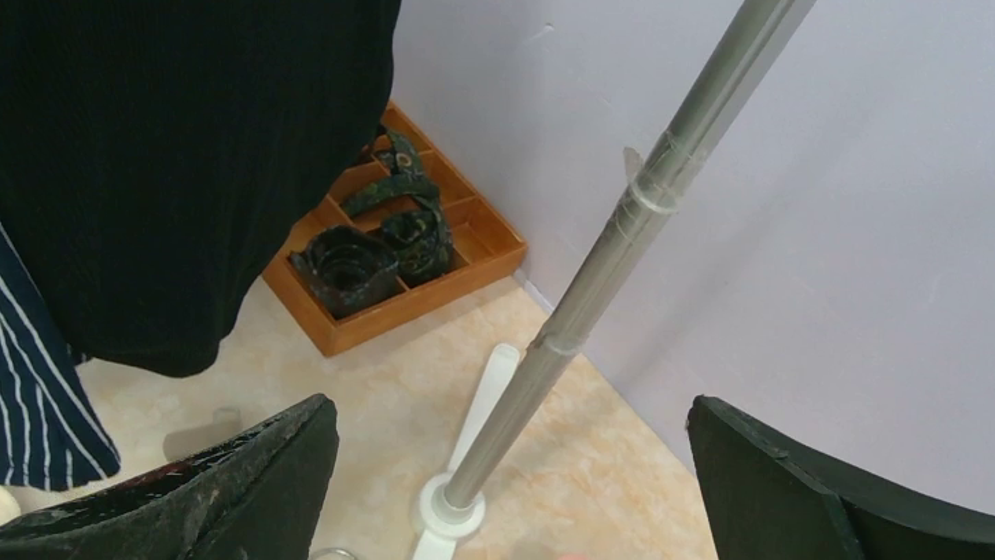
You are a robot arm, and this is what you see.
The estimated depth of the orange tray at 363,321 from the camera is fifty-four centimetres.
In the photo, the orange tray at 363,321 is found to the left of the gripper.
